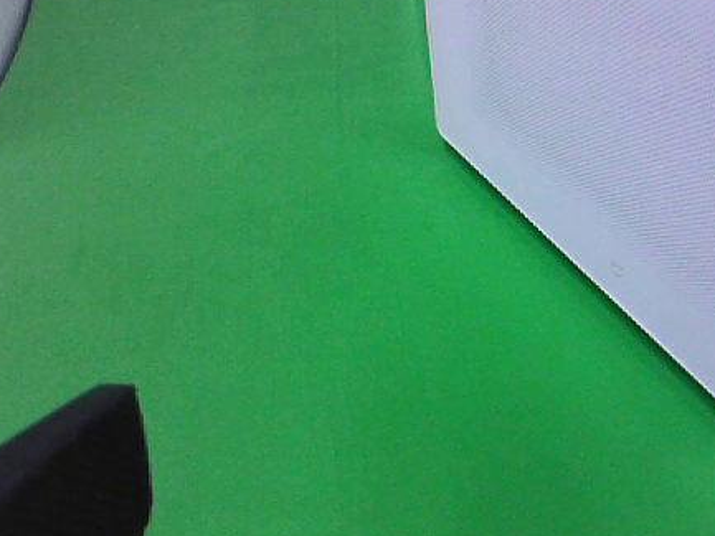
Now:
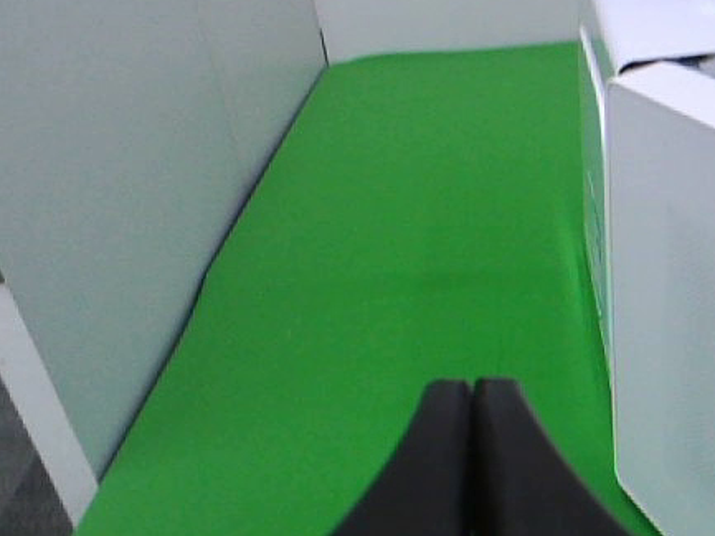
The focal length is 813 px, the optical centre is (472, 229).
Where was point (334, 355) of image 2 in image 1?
[178, 54]
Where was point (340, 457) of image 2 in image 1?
[193, 137]
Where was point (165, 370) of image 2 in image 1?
[7, 74]
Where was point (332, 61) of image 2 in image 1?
out of view
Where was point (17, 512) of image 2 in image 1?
out of view
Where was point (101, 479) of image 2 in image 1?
out of view
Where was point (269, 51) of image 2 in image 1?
out of view
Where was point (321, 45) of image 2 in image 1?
out of view
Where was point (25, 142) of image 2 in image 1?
out of view
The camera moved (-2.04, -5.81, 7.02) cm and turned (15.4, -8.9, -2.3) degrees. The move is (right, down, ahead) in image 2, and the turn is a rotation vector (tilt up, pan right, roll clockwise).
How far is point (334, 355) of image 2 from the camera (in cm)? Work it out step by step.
In image 1: (178, 54)
Lens distortion: small
With the camera's turn undone = (178, 54) rotated by (-15.4, 8.9, 2.3) degrees = (322, 270)
Parallax in y = 270 - 355 = -85 px
Pixels from centre = 270 - 229 = 41 px
Depth = (focal length * move down - pixels from centre * move ahead) / parallax = (813 * (-5.81) - 41 * 7.02) / (-85) = (-4723.53 - 287.82) / (-85) = -5011.35 / (-85) = 59.0 cm
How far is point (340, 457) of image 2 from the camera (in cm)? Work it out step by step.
In image 1: (193, 137)
Lens distortion: small
With the camera's turn undone = (193, 137) rotated by (-15.4, 8.9, 2.3) degrees = (327, 348)
Parallax in y = 348 - 457 = -109 px
Pixels from centre = 348 - 229 = 119 px
Depth = (focal length * move down - pixels from centre * move ahead) / parallax = (813 * (-5.81) - 119 * 7.02) / (-109) = (-4723.53 - 835.38) / (-109) = -5558.91 / (-109) = 51.0 cm
